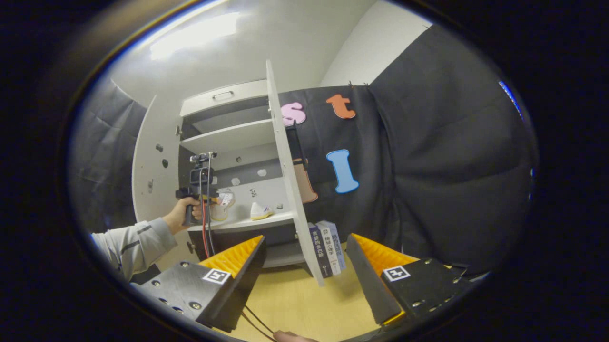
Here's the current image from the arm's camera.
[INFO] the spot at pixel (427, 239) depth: 0.648 meters.
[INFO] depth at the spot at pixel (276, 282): 0.488 meters.
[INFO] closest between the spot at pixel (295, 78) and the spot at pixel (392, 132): The spot at pixel (392, 132).
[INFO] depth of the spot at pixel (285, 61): 1.573 meters.
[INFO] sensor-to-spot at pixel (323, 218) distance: 0.899 meters.
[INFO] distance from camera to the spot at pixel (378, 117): 1.012 meters.
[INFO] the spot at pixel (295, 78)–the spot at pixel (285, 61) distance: 0.448 meters.
